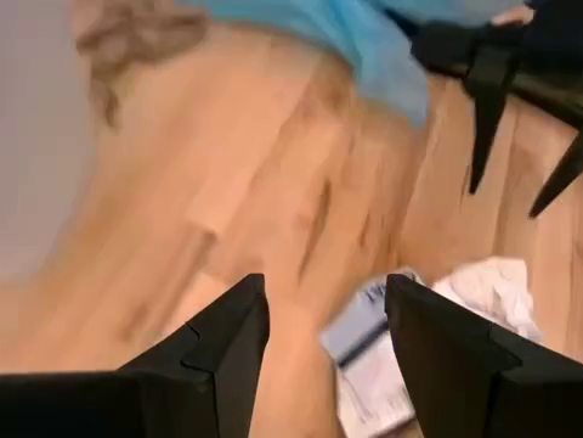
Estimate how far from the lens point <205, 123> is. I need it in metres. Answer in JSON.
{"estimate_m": 0.324}
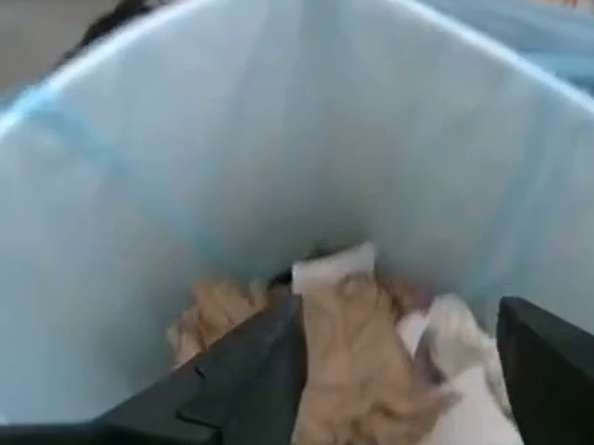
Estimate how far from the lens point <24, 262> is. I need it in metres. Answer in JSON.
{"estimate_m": 0.177}
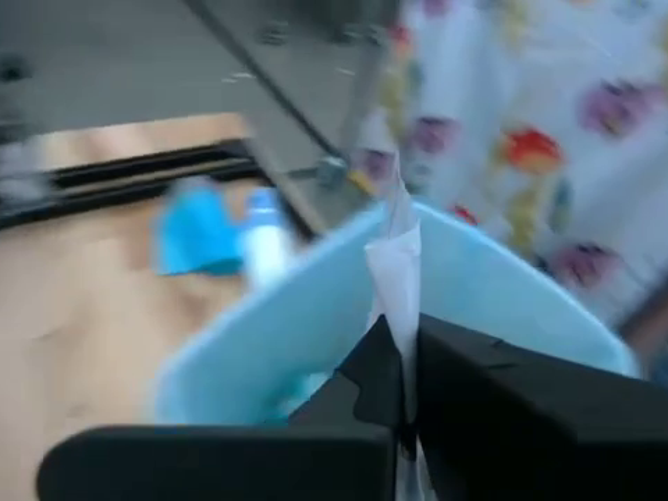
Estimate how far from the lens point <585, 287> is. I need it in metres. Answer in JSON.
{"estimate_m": 1.145}
